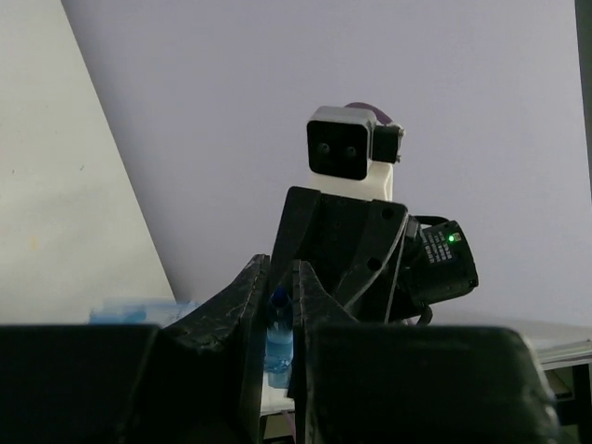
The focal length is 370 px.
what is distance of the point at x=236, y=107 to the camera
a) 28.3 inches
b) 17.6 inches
a) 28.3 inches
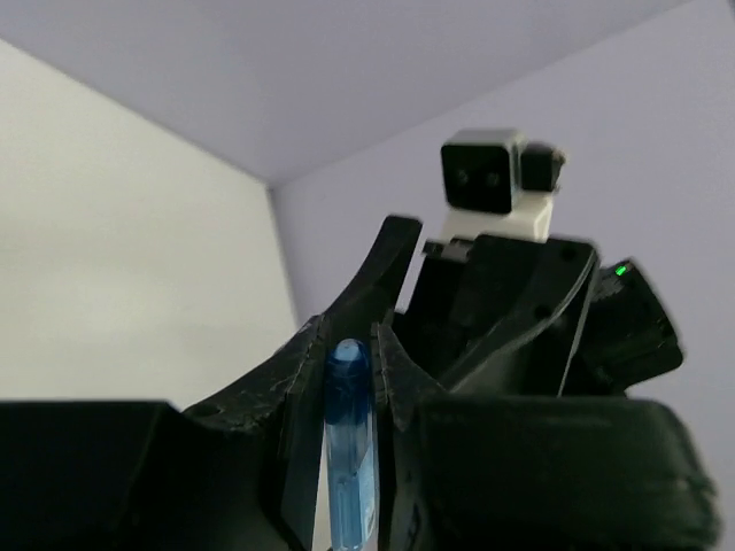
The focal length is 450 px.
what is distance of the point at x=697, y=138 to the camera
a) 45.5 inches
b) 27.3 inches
b) 27.3 inches
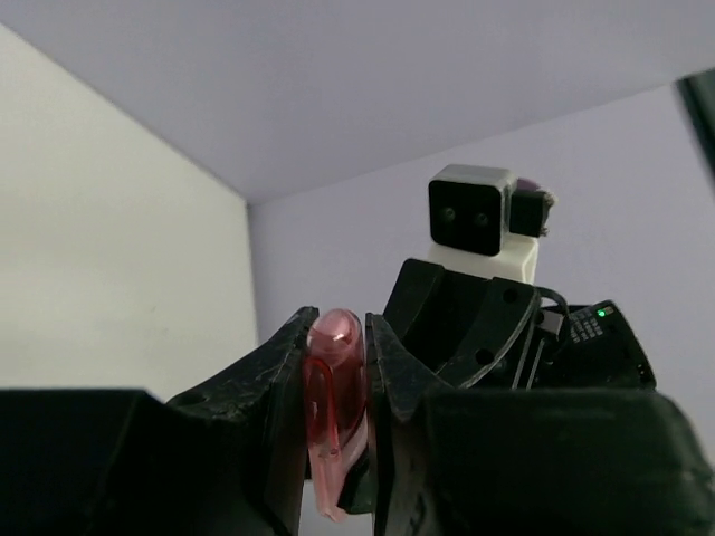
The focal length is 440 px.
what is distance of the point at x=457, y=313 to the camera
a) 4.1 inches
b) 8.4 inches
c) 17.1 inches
b) 8.4 inches
